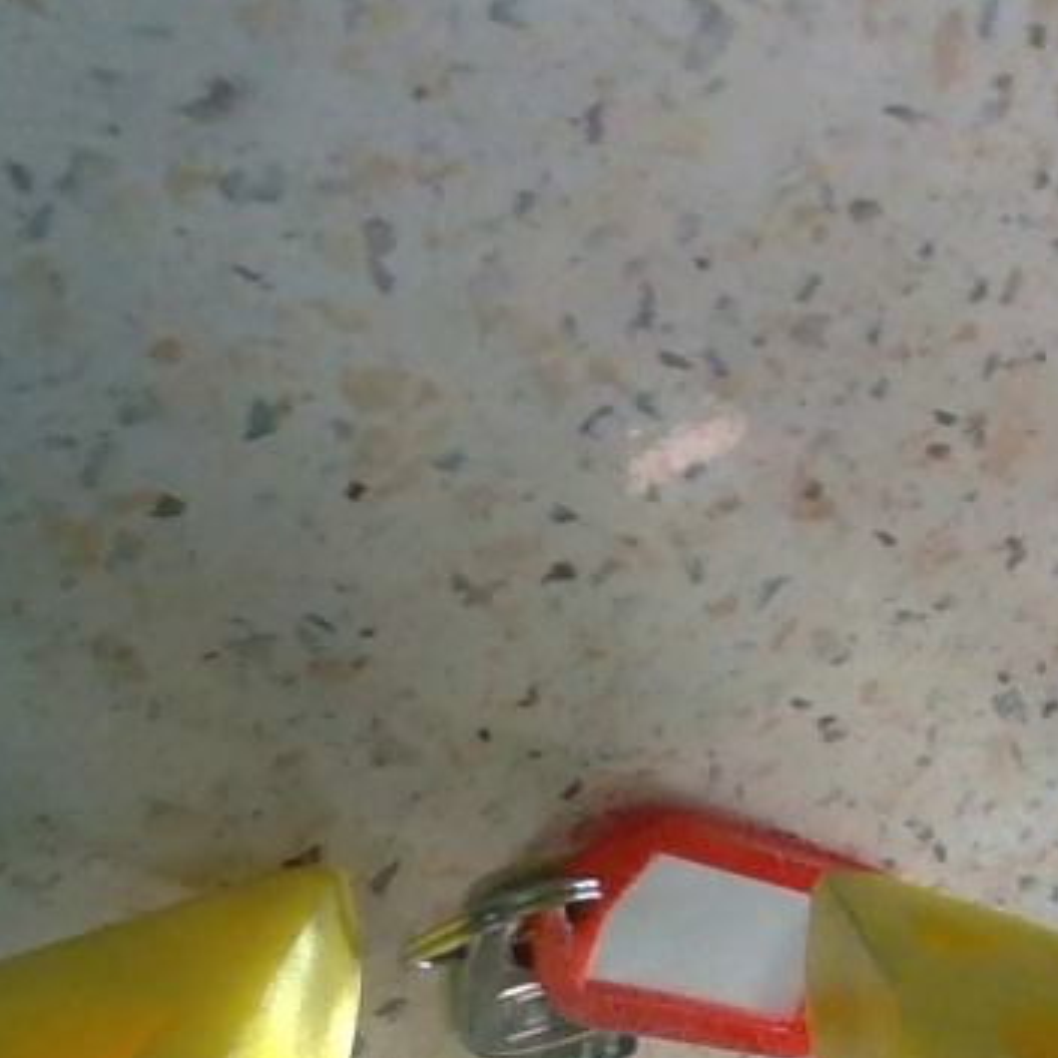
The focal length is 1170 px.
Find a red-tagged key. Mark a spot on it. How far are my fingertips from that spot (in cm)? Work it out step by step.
Where the fingertips would meet: at (580, 930), depth ≈ 9.3 cm
Red-tagged key: at (689, 951), depth ≈ 11.4 cm
Ahead = object depth - fingertip depth = 11.4 - 9.3 = 2.1 cm
Right of the fingertips ≈ 1.1 cm
Down from the fingertips ≈ 1.0 cm
Total distance = √(ahead² + right² + down²) = √(2.1² + 1.1² + 1.0²) = 2.6 cm
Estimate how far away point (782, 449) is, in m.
0.10
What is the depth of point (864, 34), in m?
0.09
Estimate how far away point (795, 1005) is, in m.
0.12
